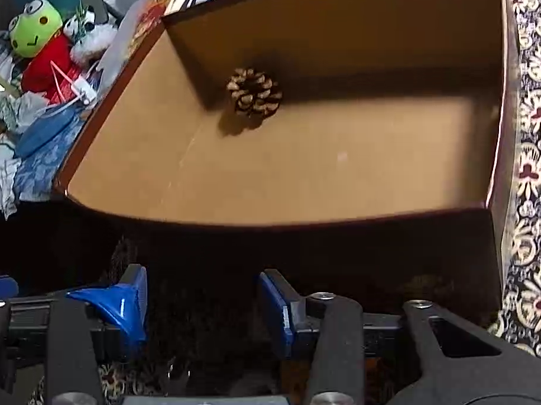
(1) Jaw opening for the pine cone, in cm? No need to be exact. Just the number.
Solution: 5
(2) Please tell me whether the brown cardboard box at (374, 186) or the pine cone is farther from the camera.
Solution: pine cone
